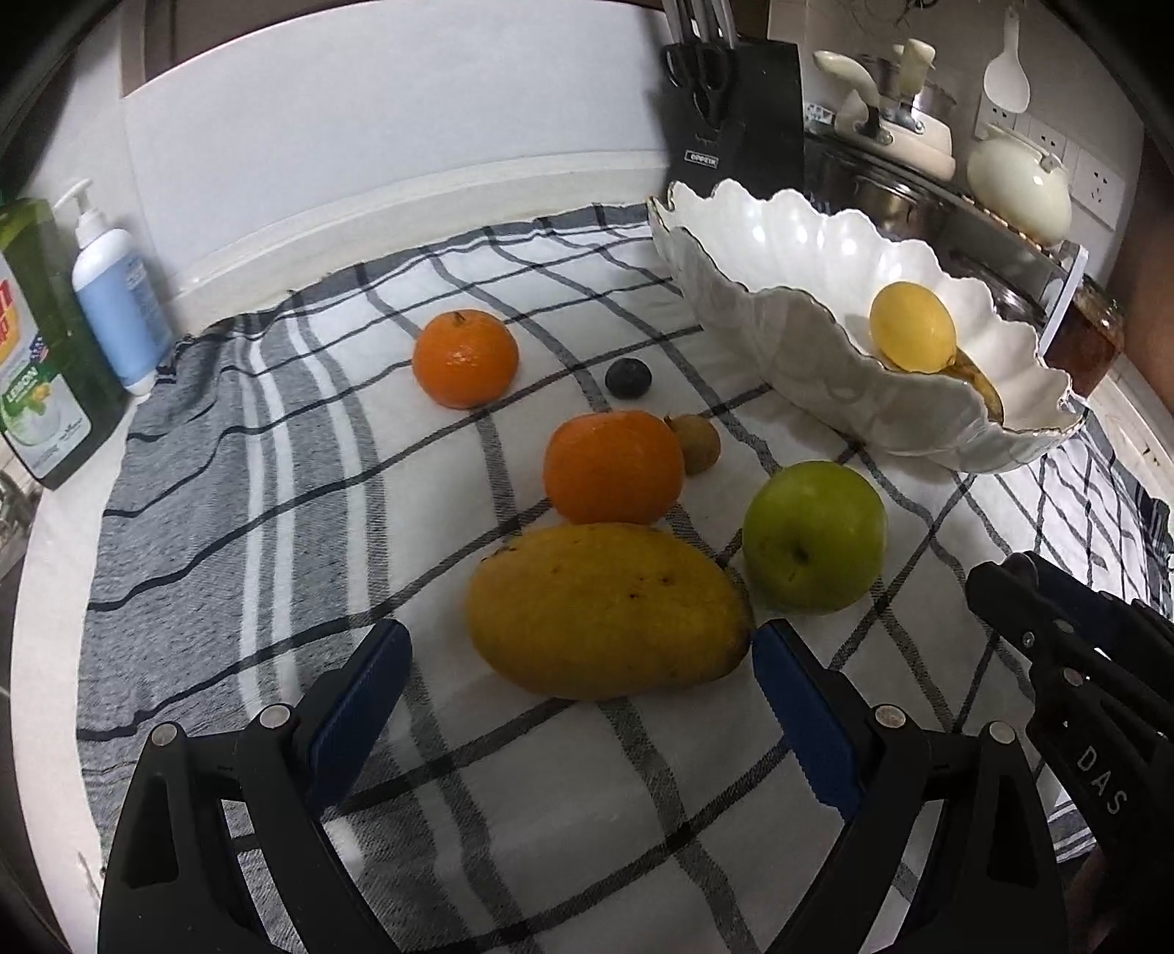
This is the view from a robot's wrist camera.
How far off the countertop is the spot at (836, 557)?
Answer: 1.4 inches.
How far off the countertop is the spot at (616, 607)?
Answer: 1.3 inches.
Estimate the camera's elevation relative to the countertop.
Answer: 5.2 inches.
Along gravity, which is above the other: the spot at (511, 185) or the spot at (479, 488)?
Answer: The spot at (511, 185).
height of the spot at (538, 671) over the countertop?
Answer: 1.0 inches.
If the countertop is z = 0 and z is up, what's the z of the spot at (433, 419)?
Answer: 0.0 inches.
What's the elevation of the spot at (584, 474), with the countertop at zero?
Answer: 1.2 inches.
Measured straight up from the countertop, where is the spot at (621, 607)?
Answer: 1.3 inches.
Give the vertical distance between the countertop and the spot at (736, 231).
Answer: 1.5 inches.
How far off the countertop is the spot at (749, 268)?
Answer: 0.7 inches.
